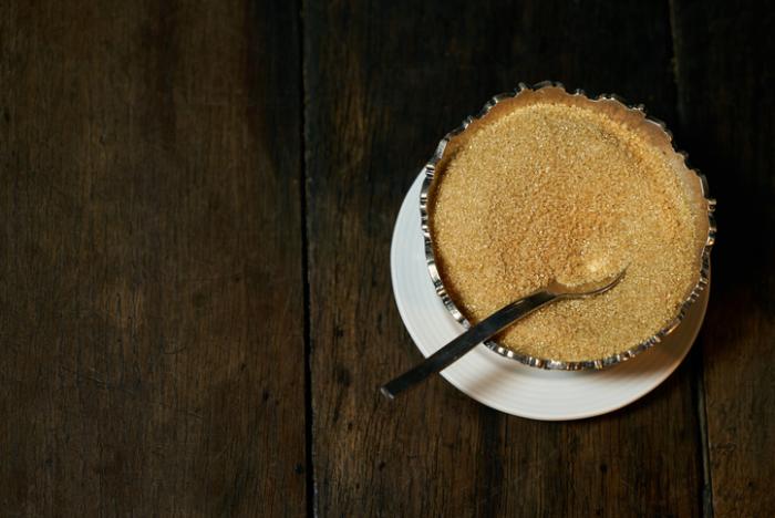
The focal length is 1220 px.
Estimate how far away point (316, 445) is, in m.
0.58
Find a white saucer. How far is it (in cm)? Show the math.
Pixel: (513, 374)
Edges: (393, 290), (643, 394)
Size in pixels = sqrt((643 - 393)**2 + (394 - 290)**2) = 271 px
Real size ~ 12.4 cm
Distance from the camera = focal length * real size / size in pixels = 1220 * 12.4 / 271 = 55.8 cm
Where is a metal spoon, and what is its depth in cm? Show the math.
Pixel: (493, 329)
Edges: (380, 389), (626, 269)
Size in pixels = sqrt((626 - 380)**2 + (389 - 269)**2) = 274 px
Real size ~ 11.6 cm
Distance from the camera = focal length * real size / size in pixels = 1220 * 11.6 / 274 = 51.6 cm
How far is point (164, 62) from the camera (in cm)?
60.4
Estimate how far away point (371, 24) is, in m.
0.61
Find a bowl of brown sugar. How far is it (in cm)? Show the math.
Pixel: (566, 225)
Edges: (435, 154), (696, 296)
Size in pixels = sqrt((696 - 435)**2 + (296 - 154)**2) = 297 px
Real size ~ 12.9 cm
Distance from the camera = focal length * real size / size in pixels = 1220 * 12.9 / 297 = 53.0 cm
